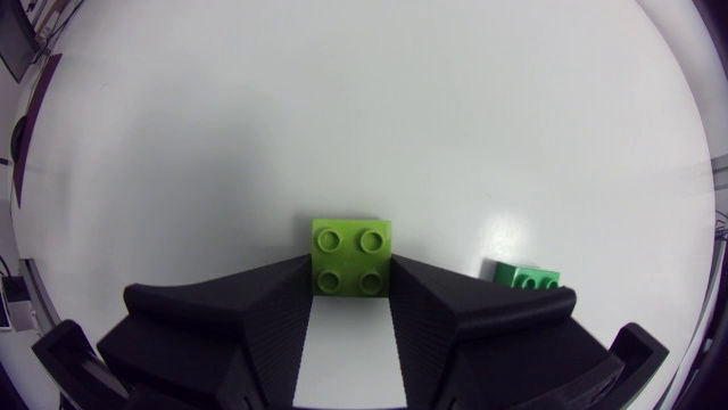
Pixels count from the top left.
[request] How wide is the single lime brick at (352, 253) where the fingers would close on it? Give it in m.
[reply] About 0.032 meters
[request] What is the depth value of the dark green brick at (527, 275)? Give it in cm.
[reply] About 9.1 centimeters
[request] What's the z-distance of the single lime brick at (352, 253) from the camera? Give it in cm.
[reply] About 10.2 centimeters
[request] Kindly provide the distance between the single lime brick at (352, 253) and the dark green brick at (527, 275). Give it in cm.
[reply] About 7.9 centimeters
